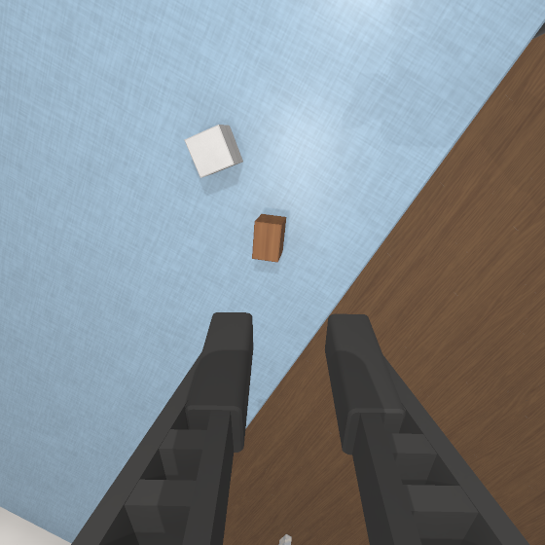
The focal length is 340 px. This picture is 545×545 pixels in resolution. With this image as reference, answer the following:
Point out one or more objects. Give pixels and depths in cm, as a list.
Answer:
- block (213, 150): 28.8 cm

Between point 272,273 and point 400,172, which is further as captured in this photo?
point 272,273

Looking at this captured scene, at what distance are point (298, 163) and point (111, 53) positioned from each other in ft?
0.640

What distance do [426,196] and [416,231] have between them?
11.5cm

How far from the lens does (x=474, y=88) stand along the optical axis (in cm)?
26.8

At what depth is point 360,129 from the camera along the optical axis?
0.293 m

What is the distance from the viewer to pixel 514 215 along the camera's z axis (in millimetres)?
1042

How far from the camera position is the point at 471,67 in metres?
0.264

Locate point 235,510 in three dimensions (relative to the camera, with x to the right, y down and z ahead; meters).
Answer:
(-0.202, 1.281, 1.814)

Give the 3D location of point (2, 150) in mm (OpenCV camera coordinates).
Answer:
(-287, -130, 358)

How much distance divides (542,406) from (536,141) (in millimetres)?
968

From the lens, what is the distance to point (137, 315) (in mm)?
410

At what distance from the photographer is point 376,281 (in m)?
1.198

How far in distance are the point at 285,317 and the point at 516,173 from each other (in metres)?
1.004

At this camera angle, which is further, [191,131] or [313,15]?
[191,131]

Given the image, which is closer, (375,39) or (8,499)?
(375,39)

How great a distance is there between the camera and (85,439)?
51.6cm

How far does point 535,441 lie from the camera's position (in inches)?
52.48
